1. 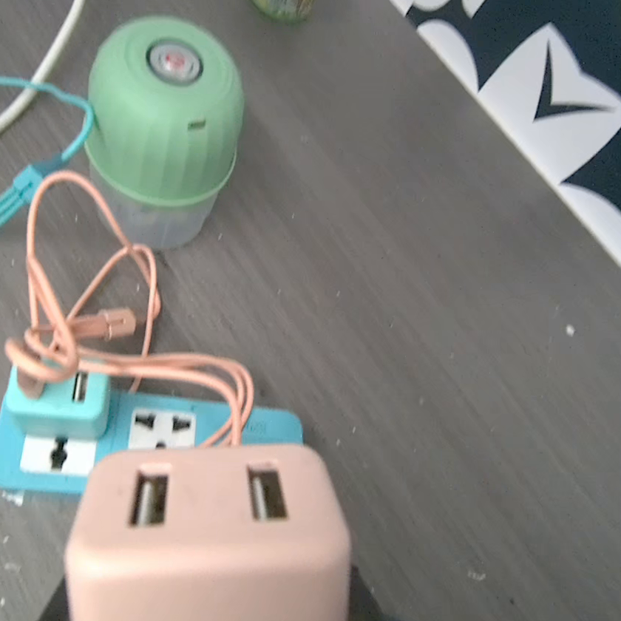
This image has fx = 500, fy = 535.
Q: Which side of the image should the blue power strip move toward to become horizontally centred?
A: right
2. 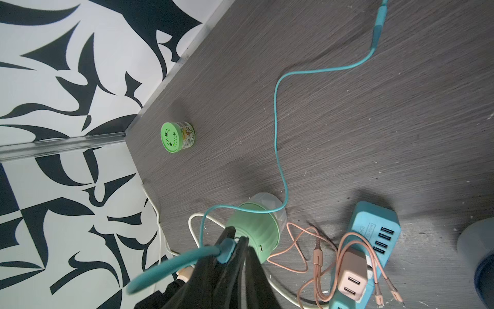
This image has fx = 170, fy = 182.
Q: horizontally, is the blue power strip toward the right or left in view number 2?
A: right
